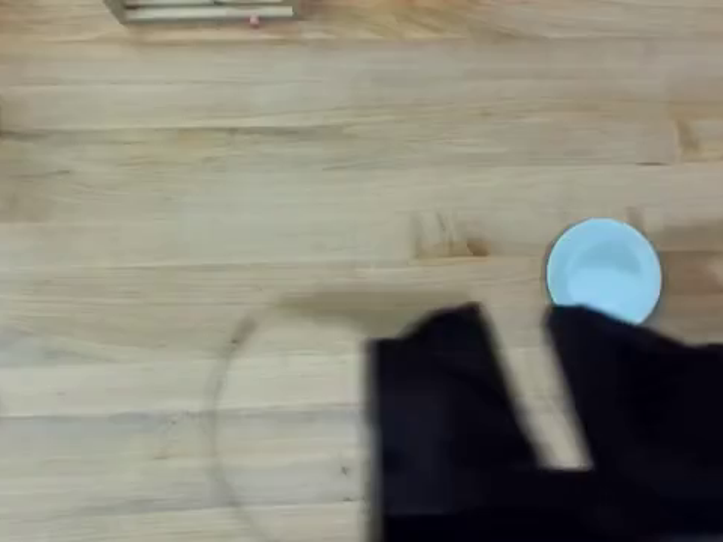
- How far is the spot at 371,304 from where the picture was taken, in millimetres? A rough figure will do. Number only.
= 538
- Need depth of the spot at 23,45 from the camera. I need it in millimetres. A rough figure will do. Number only.
= 570
- Tell me the distance from the camera to the spot at 402,65. I need it in millimetres. A rough figure will do. Number only.
= 565
- How far is it from the spot at 402,65 over to the spot at 521,77, in millimetres? A rough figure will do. Number only.
= 124
- From this vantage point, how far off is the spot at 372,321, in millimetres? A rough figure will do. Number only.
= 536
- Range to the spot at 521,77, in millimetres? A rough figure will do. Number only.
= 563
